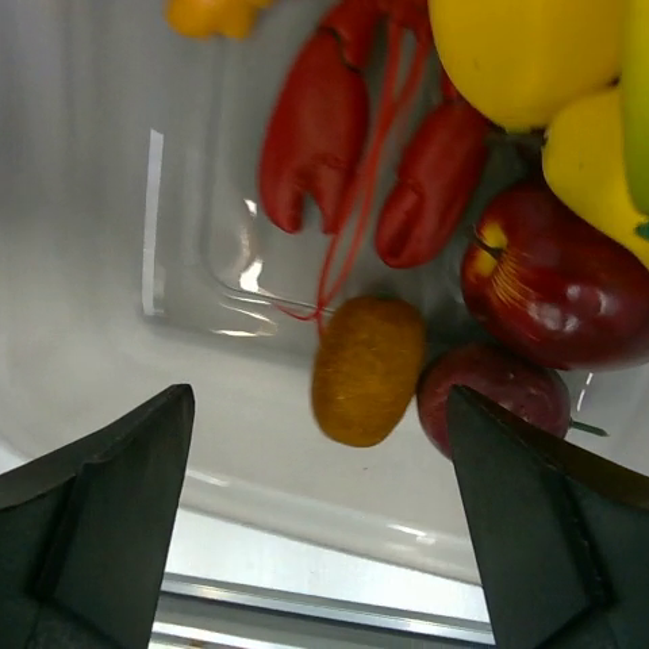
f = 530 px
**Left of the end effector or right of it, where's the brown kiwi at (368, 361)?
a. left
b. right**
b

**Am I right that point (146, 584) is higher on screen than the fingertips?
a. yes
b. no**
b

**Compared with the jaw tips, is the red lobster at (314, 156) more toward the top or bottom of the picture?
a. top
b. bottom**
a

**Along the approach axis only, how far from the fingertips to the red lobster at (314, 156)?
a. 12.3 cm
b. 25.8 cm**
a

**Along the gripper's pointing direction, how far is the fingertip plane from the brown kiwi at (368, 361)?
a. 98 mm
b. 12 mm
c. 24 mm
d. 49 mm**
d

